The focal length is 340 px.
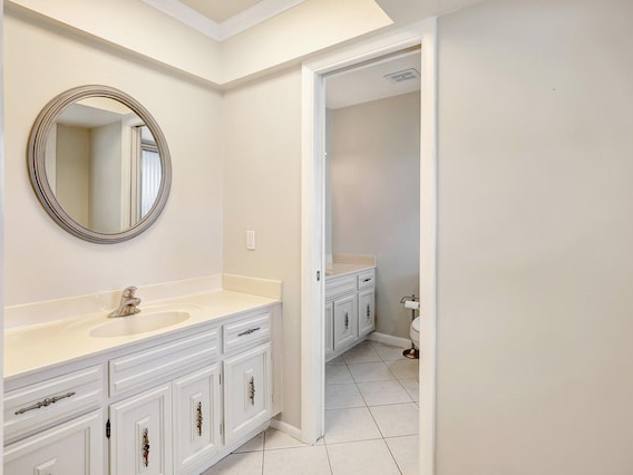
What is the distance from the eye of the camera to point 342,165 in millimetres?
3922

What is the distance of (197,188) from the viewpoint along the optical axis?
229 centimetres

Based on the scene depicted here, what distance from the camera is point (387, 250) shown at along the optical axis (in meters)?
3.60

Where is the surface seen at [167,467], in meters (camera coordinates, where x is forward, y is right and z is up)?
(1.54, -0.66, -1.02)

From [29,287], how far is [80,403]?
26.4 inches

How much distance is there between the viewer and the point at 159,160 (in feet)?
6.82

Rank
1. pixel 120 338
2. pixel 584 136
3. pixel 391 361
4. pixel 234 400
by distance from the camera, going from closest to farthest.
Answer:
pixel 584 136
pixel 120 338
pixel 234 400
pixel 391 361

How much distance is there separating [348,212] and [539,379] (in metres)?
2.76

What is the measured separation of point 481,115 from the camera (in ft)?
4.65

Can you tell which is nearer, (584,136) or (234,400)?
(584,136)

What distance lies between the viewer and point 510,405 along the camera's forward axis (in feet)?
4.45

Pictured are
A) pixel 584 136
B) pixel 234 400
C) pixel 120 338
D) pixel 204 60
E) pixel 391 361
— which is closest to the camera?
pixel 584 136

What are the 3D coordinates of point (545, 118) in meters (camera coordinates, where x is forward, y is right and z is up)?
(1.28, 0.88, 0.46)

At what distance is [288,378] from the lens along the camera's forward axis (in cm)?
209

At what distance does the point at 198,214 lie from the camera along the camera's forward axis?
2.31 meters

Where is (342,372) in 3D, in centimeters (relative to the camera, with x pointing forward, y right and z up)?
(292, 23, -116)

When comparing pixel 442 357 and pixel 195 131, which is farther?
pixel 195 131

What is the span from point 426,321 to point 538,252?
0.54m

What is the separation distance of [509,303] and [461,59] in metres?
1.06

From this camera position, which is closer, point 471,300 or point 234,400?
point 471,300

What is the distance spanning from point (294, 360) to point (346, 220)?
6.96ft

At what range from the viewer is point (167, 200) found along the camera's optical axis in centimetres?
214

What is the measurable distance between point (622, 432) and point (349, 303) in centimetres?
219
